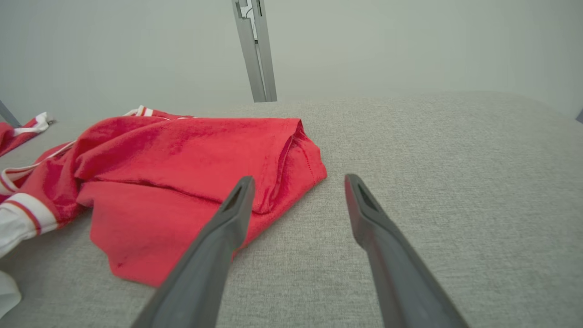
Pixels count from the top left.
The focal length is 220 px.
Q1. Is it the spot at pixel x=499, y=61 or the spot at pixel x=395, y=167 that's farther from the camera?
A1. the spot at pixel x=499, y=61

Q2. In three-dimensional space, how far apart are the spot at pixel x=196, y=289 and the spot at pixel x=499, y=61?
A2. around 821 millimetres

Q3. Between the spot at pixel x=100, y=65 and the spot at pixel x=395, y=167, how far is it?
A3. around 865 millimetres

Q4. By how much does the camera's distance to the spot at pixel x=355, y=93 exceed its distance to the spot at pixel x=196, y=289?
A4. around 597 millimetres

